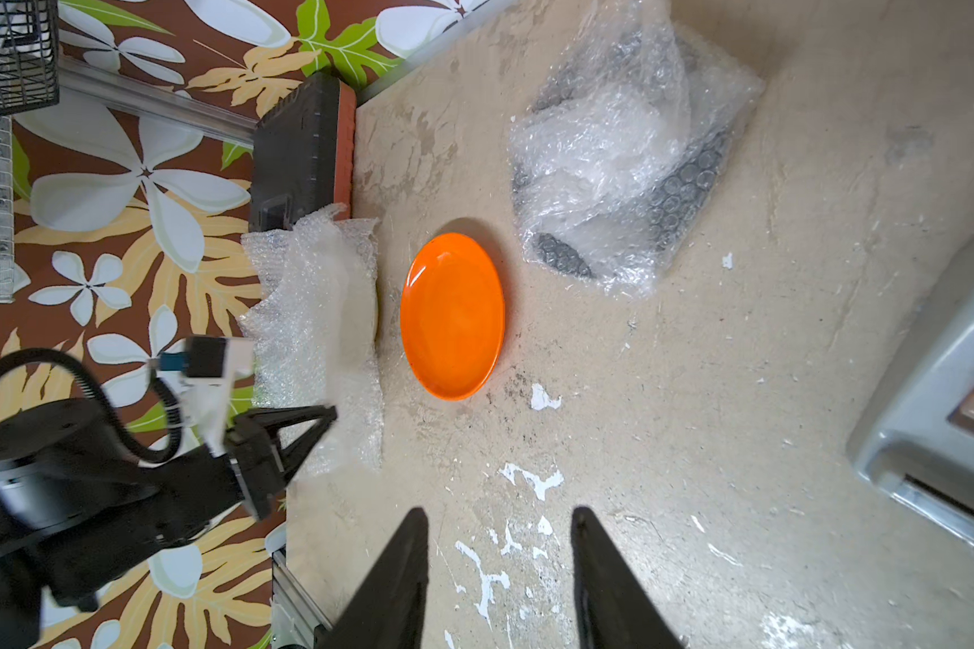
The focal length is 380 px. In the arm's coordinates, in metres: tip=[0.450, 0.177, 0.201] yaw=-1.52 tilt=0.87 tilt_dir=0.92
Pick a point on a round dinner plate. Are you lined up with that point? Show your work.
Round dinner plate: at (454, 299)
Spot straight below the gripper: (702, 417)
Offset right in the image ≈ -0.217 m
Offset up in the image ≈ 0.080 m
Image right, in the arm's axes = (cos(yaw), sin(yaw)) = (cos(-1.52), sin(-1.52)) = (0.051, -0.999)
Image up, in the arm's axes = (-sin(yaw), cos(yaw)) = (0.999, 0.051)
Move = offset right · image right + offset up · image up = -0.217 · (0.051, -0.999) + 0.080 · (0.999, 0.051) = (0.069, 0.221) m
Target = tip + move = (0.450, 0.177) + (0.069, 0.221) = (0.519, 0.398) m
Distance to move = √(0.069² + 0.221²) = 0.232 m
Lined up (within 0.02 m)? 0.232 ≥ 0.02, so no
